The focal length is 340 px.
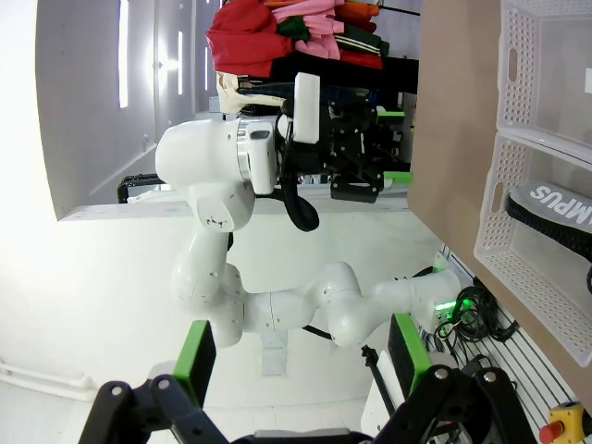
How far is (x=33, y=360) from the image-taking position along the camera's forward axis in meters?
2.148

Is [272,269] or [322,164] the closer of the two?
[322,164]

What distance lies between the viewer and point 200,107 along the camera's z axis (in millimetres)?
6109

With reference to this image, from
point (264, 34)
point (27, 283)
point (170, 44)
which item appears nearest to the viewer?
point (264, 34)

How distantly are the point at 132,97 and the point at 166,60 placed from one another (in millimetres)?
1451

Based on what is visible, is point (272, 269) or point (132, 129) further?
point (132, 129)

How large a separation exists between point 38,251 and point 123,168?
1.304 metres

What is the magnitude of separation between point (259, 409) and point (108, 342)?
1301 mm

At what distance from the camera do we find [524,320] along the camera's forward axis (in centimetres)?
46.5

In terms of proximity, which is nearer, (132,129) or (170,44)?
(132,129)

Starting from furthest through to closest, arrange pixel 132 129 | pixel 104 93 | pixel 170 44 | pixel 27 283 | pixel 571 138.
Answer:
pixel 170 44 > pixel 132 129 > pixel 104 93 > pixel 27 283 > pixel 571 138

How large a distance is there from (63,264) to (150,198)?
762 mm

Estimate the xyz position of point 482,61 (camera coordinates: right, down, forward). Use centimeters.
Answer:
(35.7, -32.1, 52.6)

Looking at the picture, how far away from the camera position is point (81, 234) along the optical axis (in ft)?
5.847

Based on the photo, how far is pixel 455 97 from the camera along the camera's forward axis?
2.099 feet

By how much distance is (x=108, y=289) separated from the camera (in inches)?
76.19

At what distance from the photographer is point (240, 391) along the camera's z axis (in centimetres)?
236.5

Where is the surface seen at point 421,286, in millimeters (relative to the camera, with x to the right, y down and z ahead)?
(339, 161, 870)

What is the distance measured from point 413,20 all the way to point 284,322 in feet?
7.995

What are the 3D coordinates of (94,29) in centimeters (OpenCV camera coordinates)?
(-160.4, -156.9, 197.6)

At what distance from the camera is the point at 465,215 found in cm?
65.0

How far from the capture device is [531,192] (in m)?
0.392

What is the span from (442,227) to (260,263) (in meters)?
1.340
